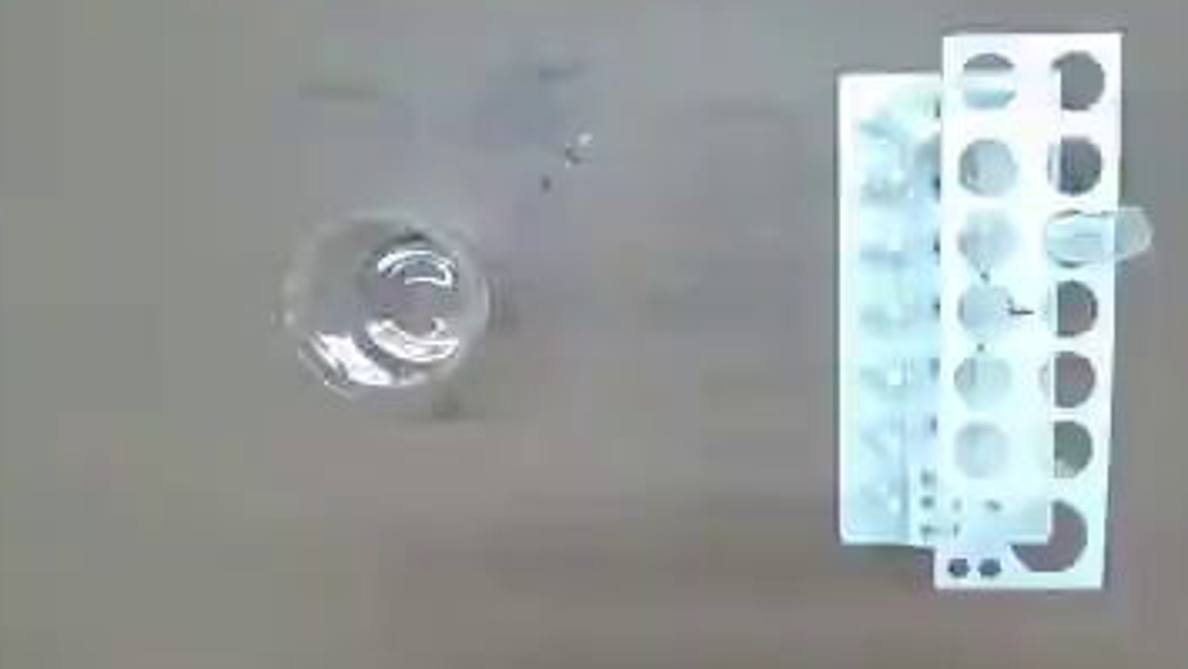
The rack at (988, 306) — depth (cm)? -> 51.5 cm
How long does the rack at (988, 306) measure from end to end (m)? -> 0.220 m
